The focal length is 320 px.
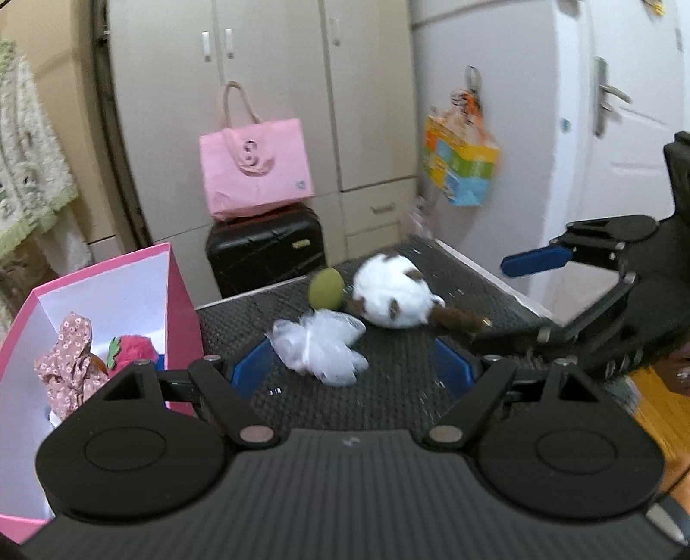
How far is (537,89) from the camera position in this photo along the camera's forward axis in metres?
0.603

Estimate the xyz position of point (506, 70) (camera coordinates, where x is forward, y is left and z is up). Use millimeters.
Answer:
(674, -426, 529)

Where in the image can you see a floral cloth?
(69, 366)

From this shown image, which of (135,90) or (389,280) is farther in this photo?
(135,90)

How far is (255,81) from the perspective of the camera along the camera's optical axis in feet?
2.831

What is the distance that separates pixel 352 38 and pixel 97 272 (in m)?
1.053

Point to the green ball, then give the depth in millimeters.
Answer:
(327, 289), 358 millimeters

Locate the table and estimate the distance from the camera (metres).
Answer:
(397, 388), 0.272 metres

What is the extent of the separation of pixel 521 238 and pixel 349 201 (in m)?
0.649

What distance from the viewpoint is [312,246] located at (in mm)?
955

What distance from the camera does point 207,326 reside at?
35.8 cm

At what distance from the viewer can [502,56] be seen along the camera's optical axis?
66.4cm

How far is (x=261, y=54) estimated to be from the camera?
826mm

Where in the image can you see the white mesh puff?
(321, 345)

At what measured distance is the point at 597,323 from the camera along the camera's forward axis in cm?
12.3

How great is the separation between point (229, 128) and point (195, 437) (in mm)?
1016

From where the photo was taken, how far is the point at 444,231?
1.226 m

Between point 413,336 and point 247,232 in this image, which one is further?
point 247,232

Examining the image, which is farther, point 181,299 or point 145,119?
point 145,119

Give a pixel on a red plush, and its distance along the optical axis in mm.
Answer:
[138, 349], 242 mm

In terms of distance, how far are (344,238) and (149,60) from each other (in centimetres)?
98.0

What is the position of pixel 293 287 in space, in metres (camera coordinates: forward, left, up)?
(0.414, 0.071, -0.028)

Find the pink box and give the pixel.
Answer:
(177, 302)
